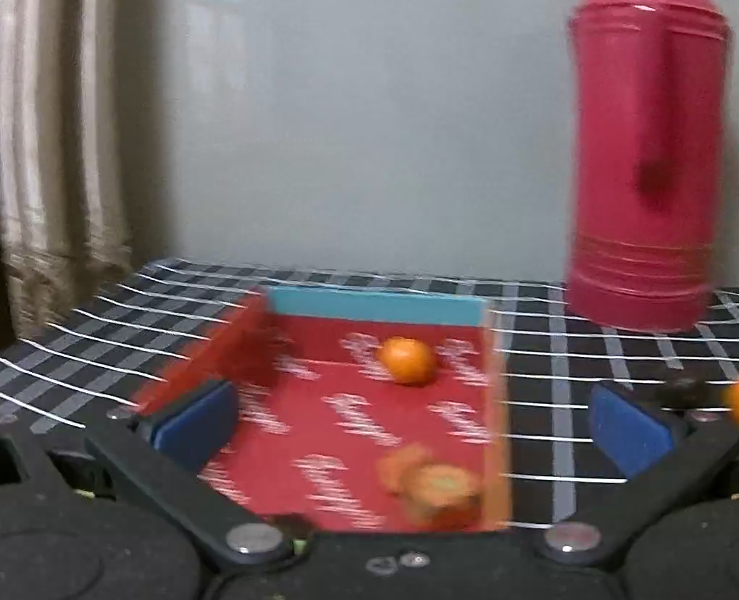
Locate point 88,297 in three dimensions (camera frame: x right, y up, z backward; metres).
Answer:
(-0.372, -0.004, -0.645)

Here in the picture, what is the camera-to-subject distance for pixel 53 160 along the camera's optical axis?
57.6 centimetres

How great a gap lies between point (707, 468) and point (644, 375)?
0.33 meters

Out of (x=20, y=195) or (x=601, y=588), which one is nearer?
(x=601, y=588)

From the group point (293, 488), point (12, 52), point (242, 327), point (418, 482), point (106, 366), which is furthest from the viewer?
point (12, 52)

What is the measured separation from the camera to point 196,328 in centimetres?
47.3

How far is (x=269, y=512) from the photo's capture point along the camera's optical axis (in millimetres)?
251

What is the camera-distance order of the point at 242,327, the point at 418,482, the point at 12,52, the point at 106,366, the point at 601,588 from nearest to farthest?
the point at 601,588
the point at 418,482
the point at 242,327
the point at 106,366
the point at 12,52

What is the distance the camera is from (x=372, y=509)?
0.25 meters

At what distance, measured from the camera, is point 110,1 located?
560 millimetres

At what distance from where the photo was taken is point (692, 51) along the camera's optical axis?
0.34 m

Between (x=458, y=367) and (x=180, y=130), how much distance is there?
1.659 ft

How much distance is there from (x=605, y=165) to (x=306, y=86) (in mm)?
360

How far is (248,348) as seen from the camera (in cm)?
36.2

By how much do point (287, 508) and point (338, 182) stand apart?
0.44 meters

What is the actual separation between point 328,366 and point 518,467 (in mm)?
163

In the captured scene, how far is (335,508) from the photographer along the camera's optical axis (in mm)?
253

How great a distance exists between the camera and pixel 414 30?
54.2cm

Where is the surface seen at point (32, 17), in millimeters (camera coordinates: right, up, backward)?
(-426, 332, -503)

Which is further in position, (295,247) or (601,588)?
(295,247)

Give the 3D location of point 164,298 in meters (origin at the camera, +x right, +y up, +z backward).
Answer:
(-0.217, -0.001, -0.544)

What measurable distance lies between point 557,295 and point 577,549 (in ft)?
1.60

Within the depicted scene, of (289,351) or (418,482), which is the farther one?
(289,351)
